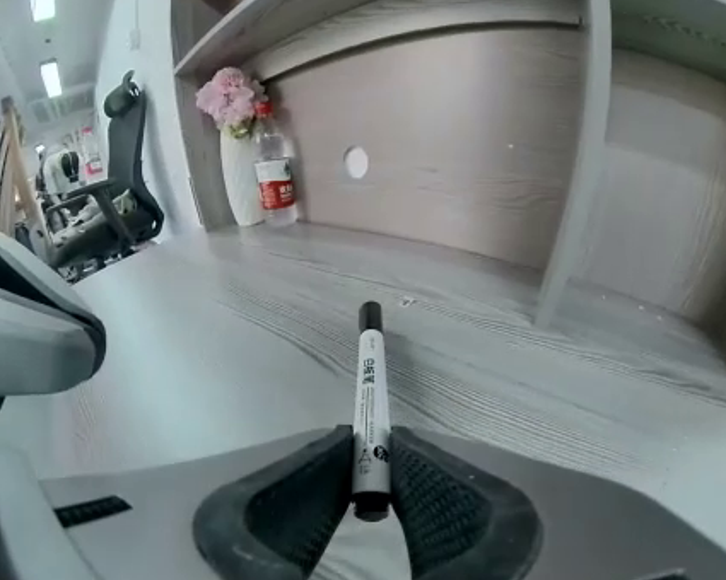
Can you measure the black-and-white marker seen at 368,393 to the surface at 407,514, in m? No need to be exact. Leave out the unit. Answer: 0.06
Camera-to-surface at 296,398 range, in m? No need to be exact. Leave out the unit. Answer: 0.16
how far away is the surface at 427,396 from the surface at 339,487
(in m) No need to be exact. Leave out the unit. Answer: 0.08
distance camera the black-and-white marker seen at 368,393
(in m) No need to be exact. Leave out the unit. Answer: 0.13
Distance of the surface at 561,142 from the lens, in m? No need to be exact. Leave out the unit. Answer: 0.22
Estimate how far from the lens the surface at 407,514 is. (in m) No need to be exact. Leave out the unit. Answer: 0.08
